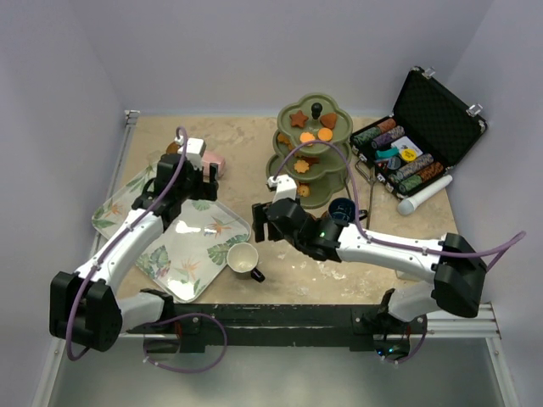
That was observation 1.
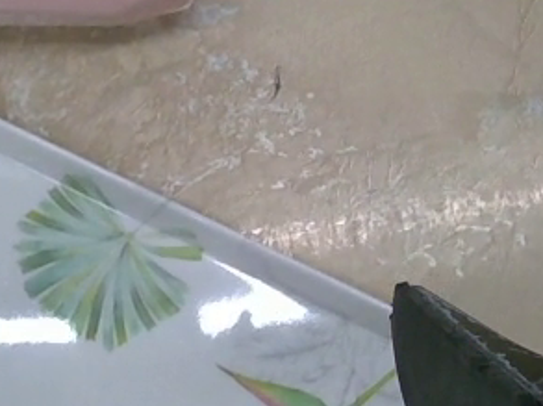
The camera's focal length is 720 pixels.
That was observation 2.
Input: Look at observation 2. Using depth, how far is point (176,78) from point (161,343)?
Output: 10.9 cm
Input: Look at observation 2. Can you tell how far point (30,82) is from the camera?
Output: 29.5 cm
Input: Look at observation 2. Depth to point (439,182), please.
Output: 30.9 cm
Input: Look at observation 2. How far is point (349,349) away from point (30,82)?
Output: 17.1 cm
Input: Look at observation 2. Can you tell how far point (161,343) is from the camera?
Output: 28.4 cm
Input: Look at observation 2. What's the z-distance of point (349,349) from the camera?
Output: 29.3 cm
